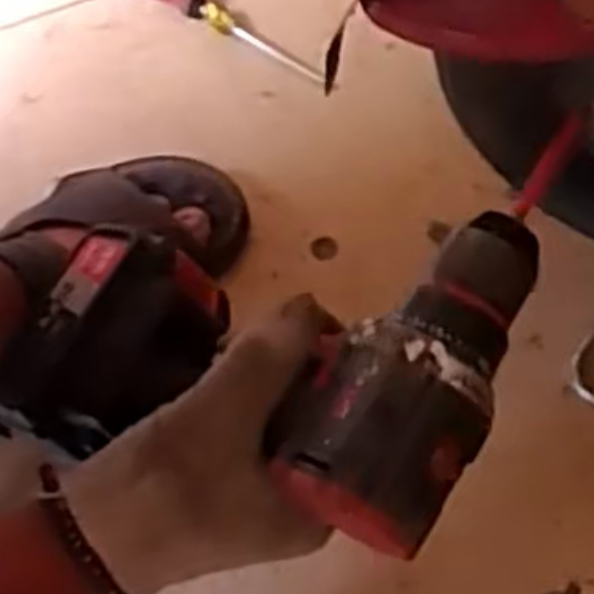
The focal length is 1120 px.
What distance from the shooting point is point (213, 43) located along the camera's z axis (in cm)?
88.5

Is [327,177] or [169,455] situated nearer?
[169,455]

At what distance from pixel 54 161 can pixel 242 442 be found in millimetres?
472

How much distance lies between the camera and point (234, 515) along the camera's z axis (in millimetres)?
444

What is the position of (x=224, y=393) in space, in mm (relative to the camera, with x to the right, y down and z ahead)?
(-28, 38, 443)

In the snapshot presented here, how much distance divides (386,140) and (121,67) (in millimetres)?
221

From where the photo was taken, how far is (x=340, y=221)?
0.816 metres

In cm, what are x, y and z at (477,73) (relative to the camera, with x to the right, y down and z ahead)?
(10.2, -12.6, 63.2)

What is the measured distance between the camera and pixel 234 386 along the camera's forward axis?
0.444m

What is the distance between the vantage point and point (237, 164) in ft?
2.776

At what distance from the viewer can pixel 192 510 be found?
438mm

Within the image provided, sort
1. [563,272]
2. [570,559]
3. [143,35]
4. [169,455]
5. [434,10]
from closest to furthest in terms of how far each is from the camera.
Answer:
[169,455] < [434,10] < [570,559] < [563,272] < [143,35]

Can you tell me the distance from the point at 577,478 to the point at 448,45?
12.94 inches

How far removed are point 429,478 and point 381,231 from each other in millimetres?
426

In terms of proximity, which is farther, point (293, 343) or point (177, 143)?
point (177, 143)

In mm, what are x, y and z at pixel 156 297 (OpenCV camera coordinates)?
(-66, 0, 535)

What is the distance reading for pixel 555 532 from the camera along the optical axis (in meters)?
0.732

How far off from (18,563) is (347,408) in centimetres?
14.8

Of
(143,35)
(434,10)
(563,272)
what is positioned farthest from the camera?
(143,35)

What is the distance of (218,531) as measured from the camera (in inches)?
17.54

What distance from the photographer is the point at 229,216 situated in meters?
0.813

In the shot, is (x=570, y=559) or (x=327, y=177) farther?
(x=327, y=177)

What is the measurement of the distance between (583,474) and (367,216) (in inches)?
9.30
